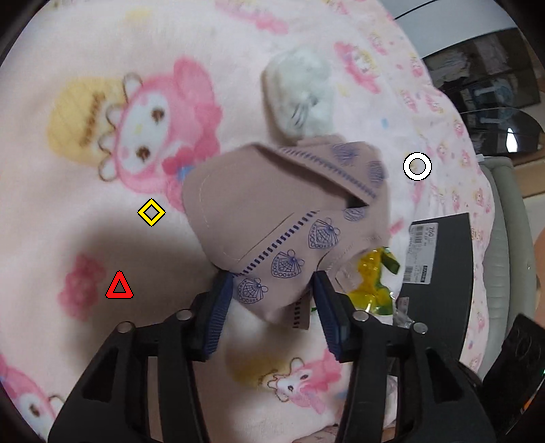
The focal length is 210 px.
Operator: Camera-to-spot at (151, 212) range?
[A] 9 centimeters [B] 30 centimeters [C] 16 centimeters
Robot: A
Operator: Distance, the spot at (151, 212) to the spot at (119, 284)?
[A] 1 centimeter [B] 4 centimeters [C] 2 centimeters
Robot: B
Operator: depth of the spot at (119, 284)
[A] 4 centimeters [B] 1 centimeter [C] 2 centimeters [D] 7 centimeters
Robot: D
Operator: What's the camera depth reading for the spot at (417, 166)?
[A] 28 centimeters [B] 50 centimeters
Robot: A
